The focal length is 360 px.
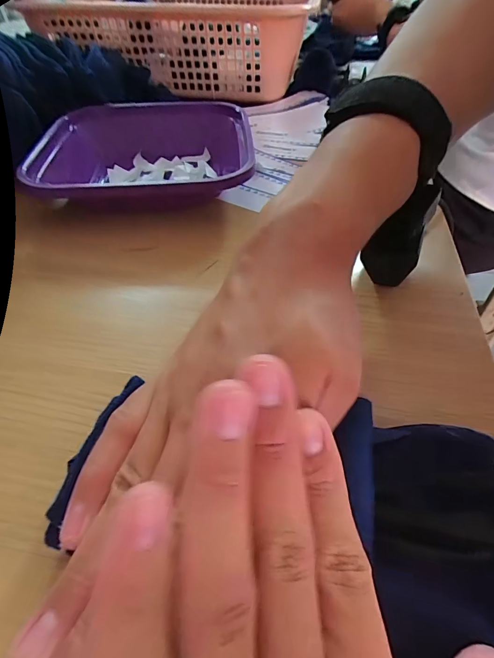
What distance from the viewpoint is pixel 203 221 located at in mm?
299

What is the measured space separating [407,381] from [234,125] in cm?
31.9

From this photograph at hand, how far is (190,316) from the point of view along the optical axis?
0.225m

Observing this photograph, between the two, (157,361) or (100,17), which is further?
(100,17)

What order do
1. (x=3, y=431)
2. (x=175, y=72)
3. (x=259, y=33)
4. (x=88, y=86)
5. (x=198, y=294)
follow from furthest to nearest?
1. (x=175, y=72)
2. (x=259, y=33)
3. (x=88, y=86)
4. (x=198, y=294)
5. (x=3, y=431)

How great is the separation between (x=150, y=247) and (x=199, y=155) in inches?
6.40

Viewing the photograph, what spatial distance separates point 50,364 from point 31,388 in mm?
17

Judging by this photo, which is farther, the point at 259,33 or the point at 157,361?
the point at 259,33

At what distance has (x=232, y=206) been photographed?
32.3 cm

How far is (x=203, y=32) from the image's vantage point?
0.431 meters

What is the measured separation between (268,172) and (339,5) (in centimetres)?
43.5

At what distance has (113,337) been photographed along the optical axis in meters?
0.212

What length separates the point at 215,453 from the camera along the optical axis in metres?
0.092

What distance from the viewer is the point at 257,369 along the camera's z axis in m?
0.105

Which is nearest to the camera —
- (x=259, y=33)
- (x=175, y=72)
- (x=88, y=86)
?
(x=88, y=86)

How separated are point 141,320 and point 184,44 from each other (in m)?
0.411

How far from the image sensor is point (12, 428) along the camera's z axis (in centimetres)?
17.0

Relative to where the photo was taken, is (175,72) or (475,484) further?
(175,72)

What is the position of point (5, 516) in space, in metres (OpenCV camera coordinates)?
(-0.095, 0.074, 0.142)

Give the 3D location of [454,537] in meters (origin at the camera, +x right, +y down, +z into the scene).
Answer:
(0.070, 0.071, 0.123)

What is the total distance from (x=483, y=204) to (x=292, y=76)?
435mm

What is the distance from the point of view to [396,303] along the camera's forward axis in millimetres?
235

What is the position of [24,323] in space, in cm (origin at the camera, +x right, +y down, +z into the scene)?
(-13.6, -0.3, 22.0)
